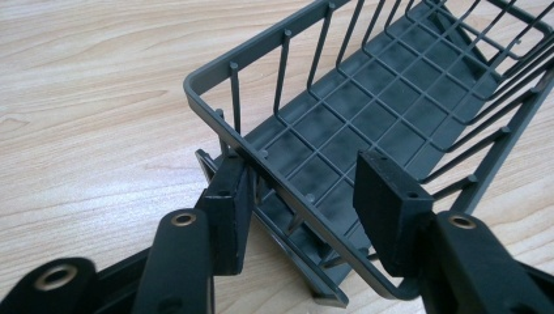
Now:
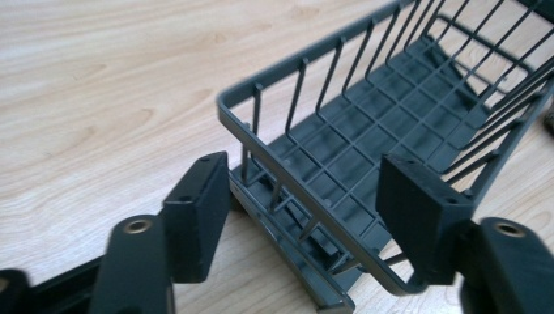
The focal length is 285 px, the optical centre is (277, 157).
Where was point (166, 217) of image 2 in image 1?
on the gripper
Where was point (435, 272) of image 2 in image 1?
on the gripper
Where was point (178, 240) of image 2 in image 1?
on the gripper
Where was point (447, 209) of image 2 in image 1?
on the gripper
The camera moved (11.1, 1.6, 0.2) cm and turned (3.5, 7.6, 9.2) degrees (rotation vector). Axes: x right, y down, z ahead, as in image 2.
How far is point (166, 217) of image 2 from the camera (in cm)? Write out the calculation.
Match in image 1: it moves with the camera, so can't triangulate
Depth: about 6.9 cm
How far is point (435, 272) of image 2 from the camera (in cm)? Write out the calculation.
Match in image 1: it moves with the camera, so can't triangulate
Depth: about 7.0 cm
